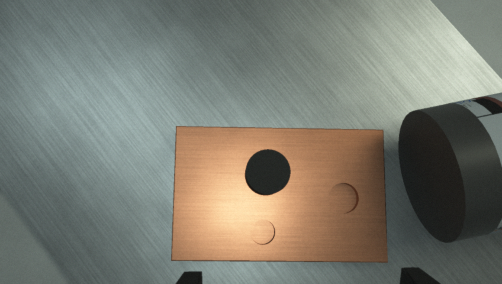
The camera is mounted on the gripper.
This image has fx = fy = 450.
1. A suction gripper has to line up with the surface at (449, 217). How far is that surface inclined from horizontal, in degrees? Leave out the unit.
90
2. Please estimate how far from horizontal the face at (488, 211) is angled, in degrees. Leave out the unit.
36
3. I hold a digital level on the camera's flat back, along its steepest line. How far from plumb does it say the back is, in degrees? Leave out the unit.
81
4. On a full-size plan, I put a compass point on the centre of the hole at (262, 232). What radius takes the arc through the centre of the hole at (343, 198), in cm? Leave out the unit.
3.9
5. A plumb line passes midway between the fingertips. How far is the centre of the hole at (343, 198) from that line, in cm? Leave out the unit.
3.9
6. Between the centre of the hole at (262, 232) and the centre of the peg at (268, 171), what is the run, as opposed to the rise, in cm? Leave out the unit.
2.5
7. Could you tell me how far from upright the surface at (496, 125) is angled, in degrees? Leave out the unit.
63
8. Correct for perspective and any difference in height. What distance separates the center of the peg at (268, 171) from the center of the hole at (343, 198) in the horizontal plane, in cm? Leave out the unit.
3.7
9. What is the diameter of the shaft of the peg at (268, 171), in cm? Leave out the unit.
1.9
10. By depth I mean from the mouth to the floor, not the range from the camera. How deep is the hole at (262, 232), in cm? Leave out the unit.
0.5
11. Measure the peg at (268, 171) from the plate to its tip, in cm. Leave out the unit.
1.8
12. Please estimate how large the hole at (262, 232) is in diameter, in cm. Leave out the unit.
1.1
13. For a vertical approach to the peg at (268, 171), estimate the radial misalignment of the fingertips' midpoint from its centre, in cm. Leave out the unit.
3.4
